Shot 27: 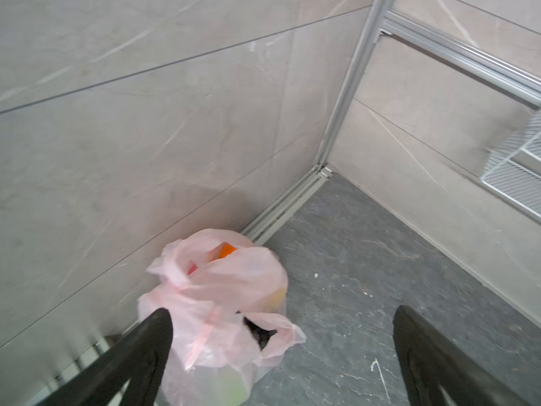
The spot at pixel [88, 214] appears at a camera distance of 0.269m.
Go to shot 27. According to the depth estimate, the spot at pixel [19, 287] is 0.265m from the camera.
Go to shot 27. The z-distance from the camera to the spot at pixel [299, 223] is 0.643m.
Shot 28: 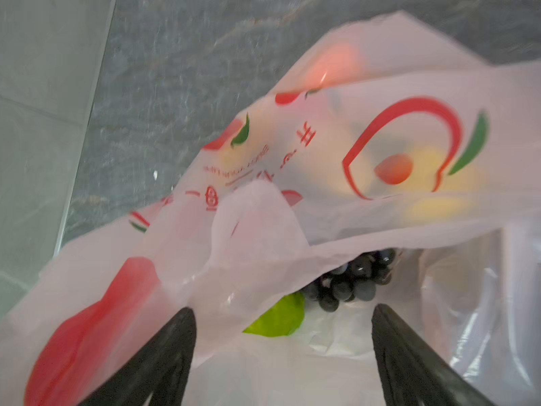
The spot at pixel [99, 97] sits 0.374m from the camera.
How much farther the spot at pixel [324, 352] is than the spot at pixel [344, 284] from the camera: 0.066m.
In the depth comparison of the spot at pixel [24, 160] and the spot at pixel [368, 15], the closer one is the spot at pixel [368, 15].
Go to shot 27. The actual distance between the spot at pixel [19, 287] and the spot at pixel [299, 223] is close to 0.519m.
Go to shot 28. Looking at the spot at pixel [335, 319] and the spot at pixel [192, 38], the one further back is the spot at pixel [192, 38].
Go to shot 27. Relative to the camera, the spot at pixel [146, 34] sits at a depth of 0.199m.
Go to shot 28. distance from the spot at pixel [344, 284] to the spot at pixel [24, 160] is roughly 0.513m
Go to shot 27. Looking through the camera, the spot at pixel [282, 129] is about 0.484m away.
